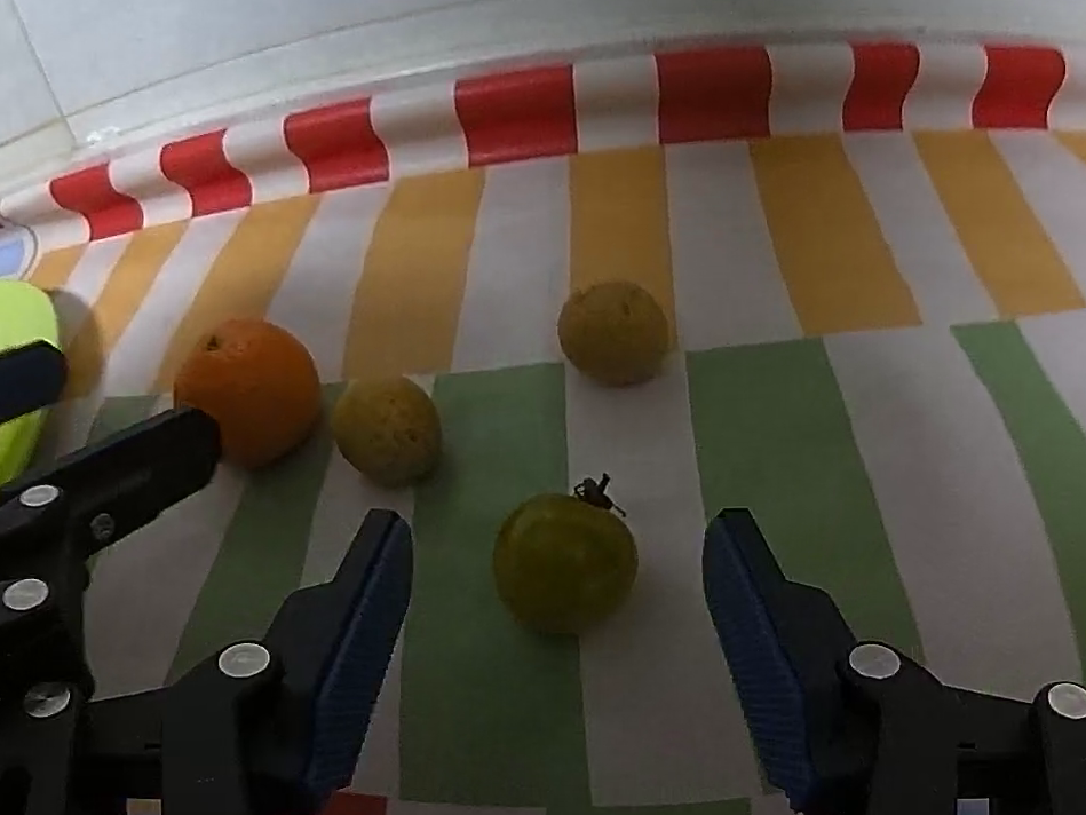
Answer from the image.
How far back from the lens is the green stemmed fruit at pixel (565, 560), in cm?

12.7 centimetres

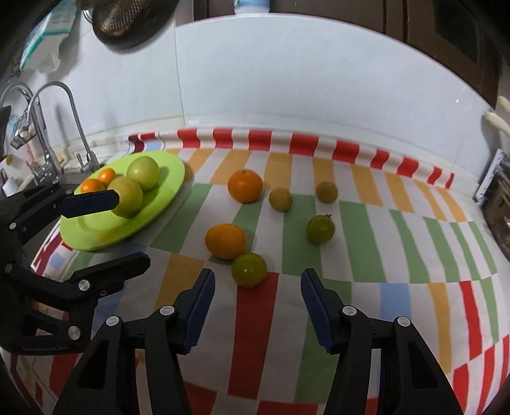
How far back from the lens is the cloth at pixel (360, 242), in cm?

19.2 centimetres

